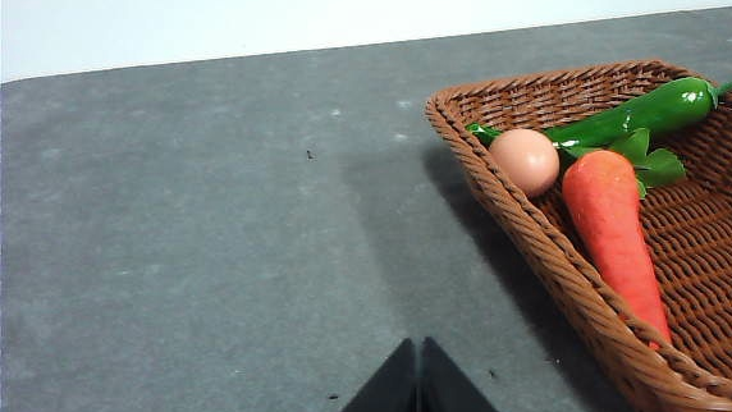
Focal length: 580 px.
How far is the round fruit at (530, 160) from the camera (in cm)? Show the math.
True size ≈ 4.5 cm
Endpoints: (503, 133), (553, 183)
Size in the image = sqrt((553 - 503)^2 + (183 - 133)^2) = 71 px
Distance = focal length * true size / size in the image = 580 * 4.5 / 71 = 36.8 cm
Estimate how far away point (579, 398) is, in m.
0.257
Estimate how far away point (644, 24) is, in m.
0.734
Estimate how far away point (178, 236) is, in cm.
37.6
